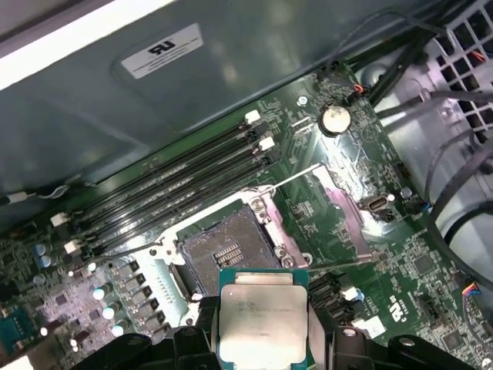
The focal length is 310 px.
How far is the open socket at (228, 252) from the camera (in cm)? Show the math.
Physical size ≈ 5.9 cm
Edges: (191, 273), (264, 234)
Apparent size = √((264 − 191)² + (273 − 234)²) = 83 px
Depth = focal length × physical size ÷ apparent size = 310 × 5.9 ÷ 83 = 22.0 cm
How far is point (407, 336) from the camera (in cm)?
10.6
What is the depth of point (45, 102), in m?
0.11
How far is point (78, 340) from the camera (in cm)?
21.4
